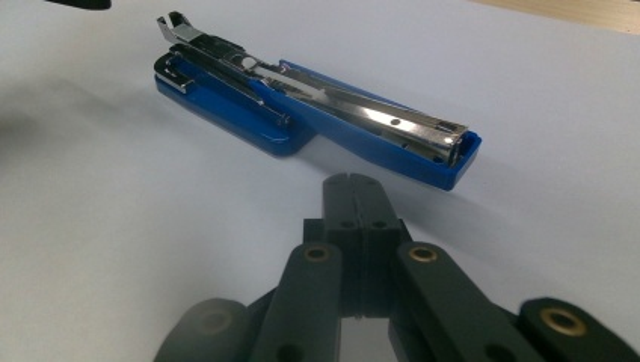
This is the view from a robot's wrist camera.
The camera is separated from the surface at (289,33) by 261 millimeters.
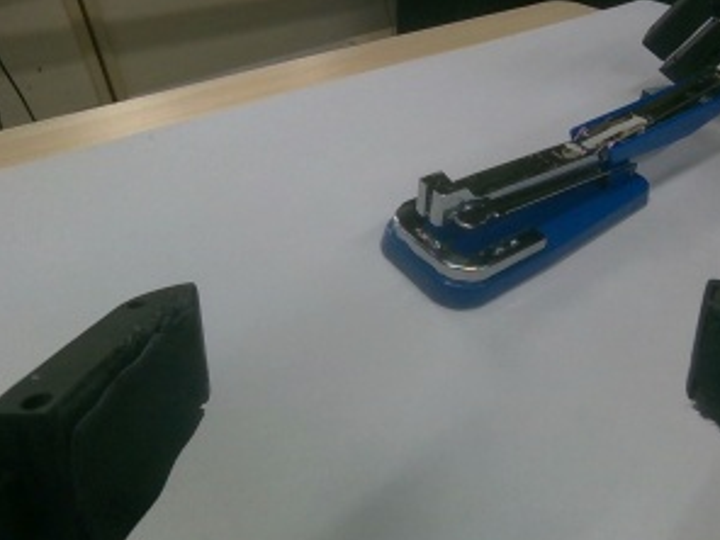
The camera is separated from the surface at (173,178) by 275 millimeters.
